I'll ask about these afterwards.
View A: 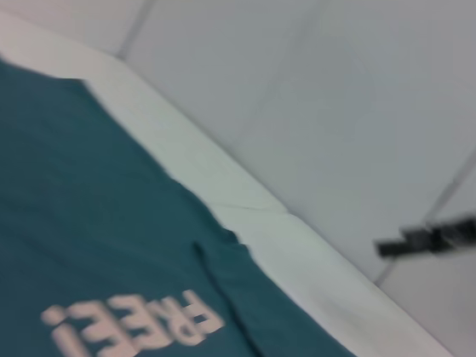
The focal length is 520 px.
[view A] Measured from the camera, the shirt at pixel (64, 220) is 0.460 metres away.
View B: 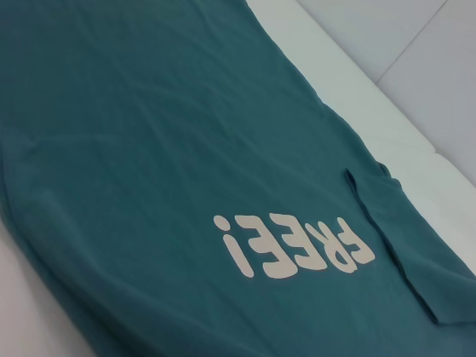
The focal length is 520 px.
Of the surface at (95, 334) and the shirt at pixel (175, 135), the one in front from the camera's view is the surface at (95, 334).
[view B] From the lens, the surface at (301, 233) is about 0.402 metres away.
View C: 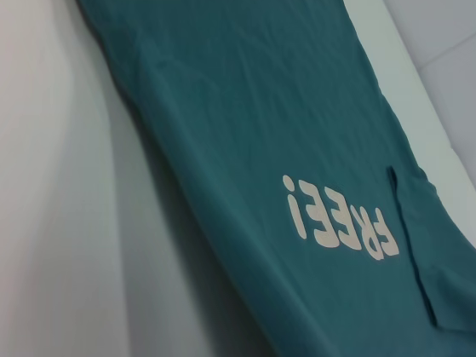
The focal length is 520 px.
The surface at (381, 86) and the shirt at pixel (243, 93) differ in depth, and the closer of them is the shirt at pixel (243, 93).
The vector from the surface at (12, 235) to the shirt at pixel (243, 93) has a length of 0.237 metres.
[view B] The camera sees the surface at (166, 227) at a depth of 0.311 metres.
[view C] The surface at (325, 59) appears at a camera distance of 0.592 metres.
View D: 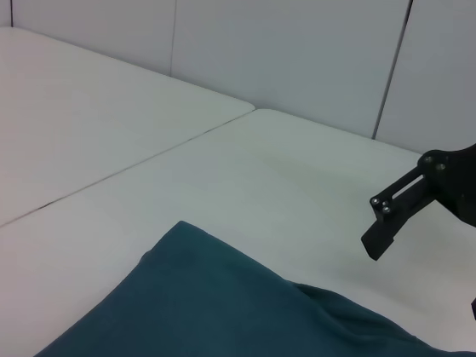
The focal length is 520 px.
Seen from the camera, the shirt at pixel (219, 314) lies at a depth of 0.382 metres.
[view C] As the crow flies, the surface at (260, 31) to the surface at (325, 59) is 0.136 metres.
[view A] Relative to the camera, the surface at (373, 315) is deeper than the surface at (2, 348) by 0.454 metres.
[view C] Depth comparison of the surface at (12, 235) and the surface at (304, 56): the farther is the surface at (304, 56).
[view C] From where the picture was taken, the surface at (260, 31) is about 0.481 metres away.
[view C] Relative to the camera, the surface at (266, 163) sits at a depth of 0.369 metres.
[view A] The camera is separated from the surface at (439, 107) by 0.860 metres.
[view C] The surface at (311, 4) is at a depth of 0.654 metres.
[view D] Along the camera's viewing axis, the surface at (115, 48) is 0.981 metres out.
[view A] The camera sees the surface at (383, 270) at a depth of 0.884 metres.
